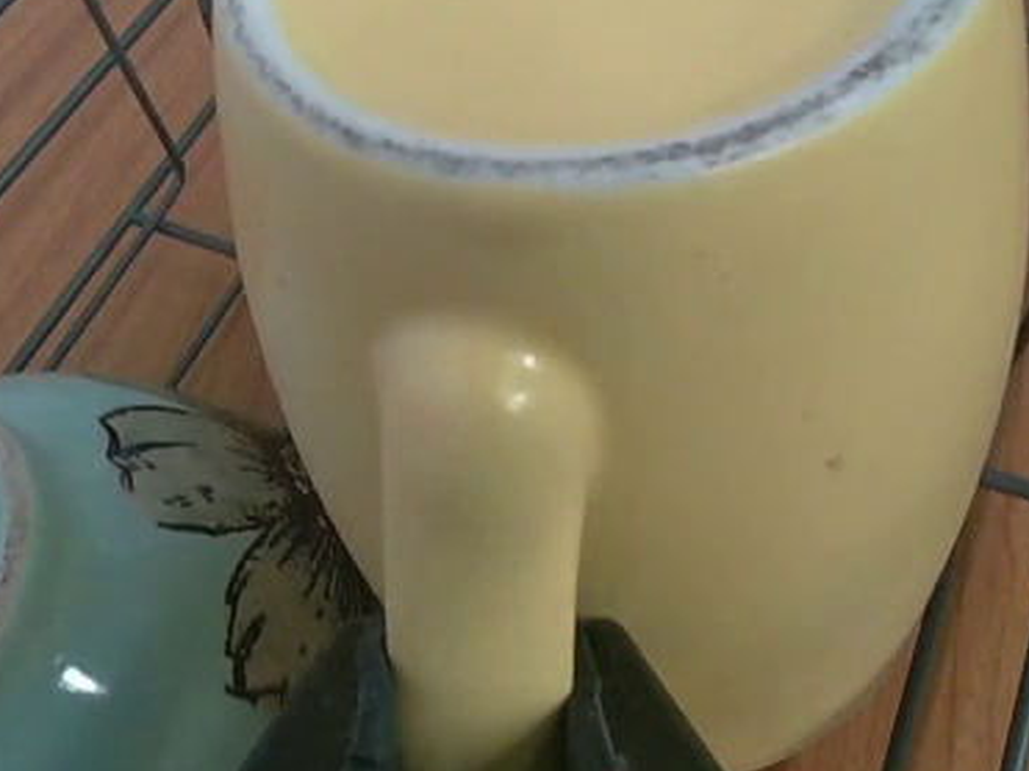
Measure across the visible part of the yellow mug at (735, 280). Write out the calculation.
Actual size ~ 6.2 cm
Edges: (285, 409), (1026, 197)
Apparent size = sqrt((1026 - 285)**2 + (409 - 197)**2) = 771 px
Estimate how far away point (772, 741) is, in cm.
11.5
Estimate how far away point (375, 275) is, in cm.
7.2
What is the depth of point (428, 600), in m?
0.075
